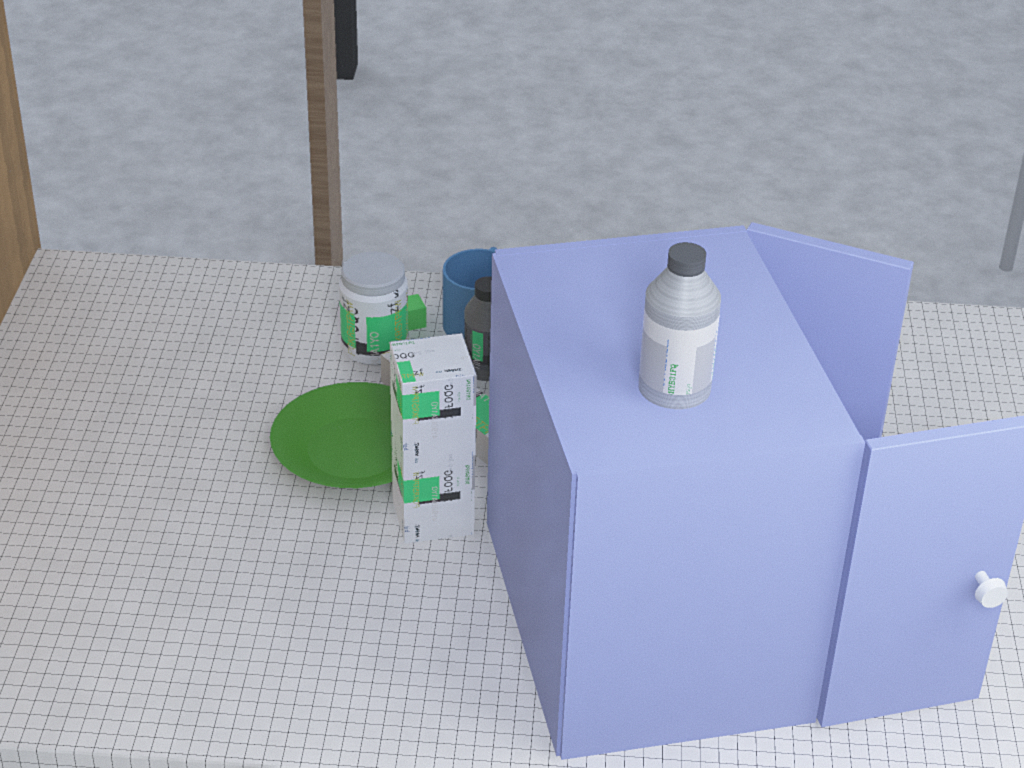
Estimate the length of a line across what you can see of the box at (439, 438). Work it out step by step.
Physical size: about 8.1 cm
Endpoints: (392, 439), (475, 438)
Size in pixels = sqrt((475 - 392)^2 + (439 - 438)^2) = 83 px
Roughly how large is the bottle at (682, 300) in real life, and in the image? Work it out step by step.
Physical size: about 14.1 cm
Endpoints: (673, 408), (688, 242)
Size in pixels = sqrt((688 - 673)^2 + (408 - 242)^2) = 167 px
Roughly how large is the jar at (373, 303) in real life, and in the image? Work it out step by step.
Physical size: about 12.6 cm
Endpoints: (373, 251), (373, 364)
Size in pixels = 364 - 251 = 113 px
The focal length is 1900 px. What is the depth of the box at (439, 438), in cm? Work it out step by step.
Depth = focal length * physical size / size in pixels = 1900 * 8.1 / 83 = 185.4 cm
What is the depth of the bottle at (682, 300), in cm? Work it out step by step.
Depth = focal length * physical size / size in pixels = 1900 * 14.1 / 167 = 160.4 cm
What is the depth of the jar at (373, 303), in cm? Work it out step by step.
Depth = focal length * physical size / size in pixels = 1900 * 12.6 / 113 = 211.9 cm
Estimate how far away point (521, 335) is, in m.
1.626
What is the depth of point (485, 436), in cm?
197.5
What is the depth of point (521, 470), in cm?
169.6
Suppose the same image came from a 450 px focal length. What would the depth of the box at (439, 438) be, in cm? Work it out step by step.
Depth = focal length * physical size / size in pixels = 450 * 8.1 / 83 = 43.9 cm
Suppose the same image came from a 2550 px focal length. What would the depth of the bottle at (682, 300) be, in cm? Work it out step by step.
Depth = focal length * physical size / size in pixels = 2550 * 14.1 / 167 = 215.3 cm
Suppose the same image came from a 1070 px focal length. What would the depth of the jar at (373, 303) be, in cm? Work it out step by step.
Depth = focal length * physical size / size in pixels = 1070 * 12.6 / 113 = 119.3 cm
